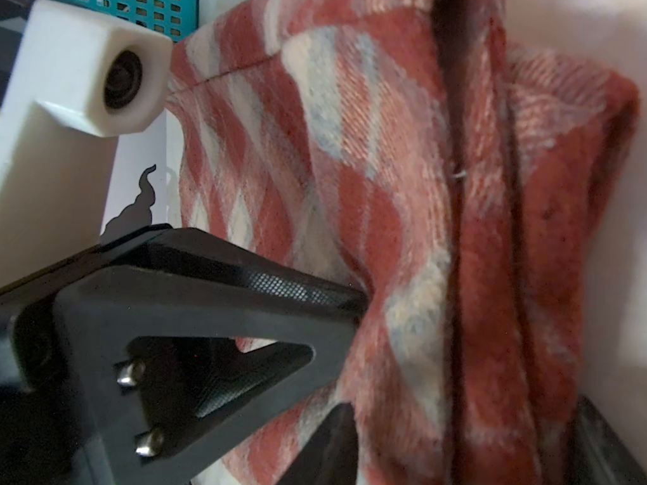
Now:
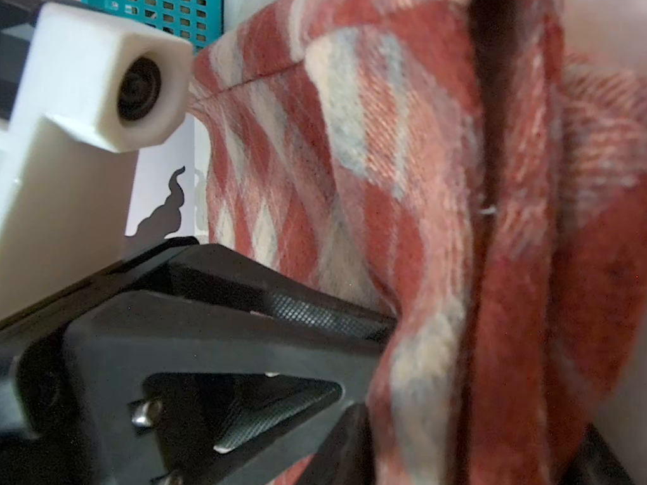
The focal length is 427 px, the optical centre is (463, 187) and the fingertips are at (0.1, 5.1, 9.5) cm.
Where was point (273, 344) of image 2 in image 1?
[250, 311]
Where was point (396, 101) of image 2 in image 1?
[369, 90]
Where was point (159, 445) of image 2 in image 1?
[142, 404]
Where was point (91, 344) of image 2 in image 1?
[79, 310]
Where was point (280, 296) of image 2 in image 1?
[255, 272]
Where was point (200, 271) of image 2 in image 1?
[178, 249]
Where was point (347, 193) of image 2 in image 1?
[323, 175]
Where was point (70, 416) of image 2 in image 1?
[60, 376]
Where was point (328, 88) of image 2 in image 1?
[308, 79]
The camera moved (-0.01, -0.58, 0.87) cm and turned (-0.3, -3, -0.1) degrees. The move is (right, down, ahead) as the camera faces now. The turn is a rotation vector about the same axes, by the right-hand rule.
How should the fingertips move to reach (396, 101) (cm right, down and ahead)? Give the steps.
Match in image 1: (369, 90)
Lens distortion: small, but non-square pixels can throw off triangulation
Depth by eye ≈ 8.6 cm
Right of the camera = (x - centre x) × depth / focal length = (396 - 463) × 8.6 / 427 = -1.3 cm
Down from the camera = (y - centre y) × depth / focal length = (101 - 187) × 8.6 / 427 = -1.7 cm
From the fingertips = (right, down, depth) - fingertips = (-1.3, -1.7, 8.6) - (0.1, 5.1, 9.5) = (-1.4, -6.8, -0.9) cm
Between the fingers? no
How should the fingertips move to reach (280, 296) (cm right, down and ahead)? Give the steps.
Match in image 1: (255, 272)
Lens distortion: small, but non-square pixels can throw off triangulation
Depth by eye ≈ 14.2 cm
Right of the camera ≈ -6.1 cm
Down from the camera ≈ 3.4 cm
From the fingertips = (right, down, depth) - fingertips = (-6.1, 3.4, 14.2) - (0.1, 5.1, 9.5) = (-6.2, -1.7, 4.7) cm
Between the fingers? no
